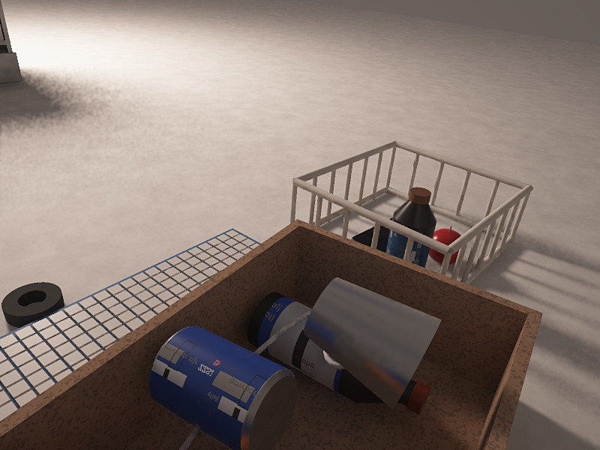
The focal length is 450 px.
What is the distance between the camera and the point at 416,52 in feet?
8.920

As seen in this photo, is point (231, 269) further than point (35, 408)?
Yes

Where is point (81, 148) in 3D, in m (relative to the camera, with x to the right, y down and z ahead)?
(-0.513, -0.180, 1.062)

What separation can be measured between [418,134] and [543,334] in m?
0.834

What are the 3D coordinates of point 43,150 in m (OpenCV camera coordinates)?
(-0.587, -0.170, 1.034)

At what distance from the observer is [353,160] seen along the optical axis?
81.5 cm

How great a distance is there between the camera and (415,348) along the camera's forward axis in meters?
0.366

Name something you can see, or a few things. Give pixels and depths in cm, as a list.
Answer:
- can (223, 389): 34.8 cm
- cup (371, 336): 37.9 cm

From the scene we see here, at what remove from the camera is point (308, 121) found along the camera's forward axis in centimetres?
136.7

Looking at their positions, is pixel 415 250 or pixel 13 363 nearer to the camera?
pixel 13 363

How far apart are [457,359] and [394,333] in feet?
0.638

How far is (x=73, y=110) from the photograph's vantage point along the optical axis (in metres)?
1.299

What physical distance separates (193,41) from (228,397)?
2.488 m

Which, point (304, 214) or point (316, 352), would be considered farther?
point (304, 214)

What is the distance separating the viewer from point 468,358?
51.7 cm

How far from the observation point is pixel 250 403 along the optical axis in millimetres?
336

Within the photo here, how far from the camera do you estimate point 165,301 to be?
592 mm

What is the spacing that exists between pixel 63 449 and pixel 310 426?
0.224m
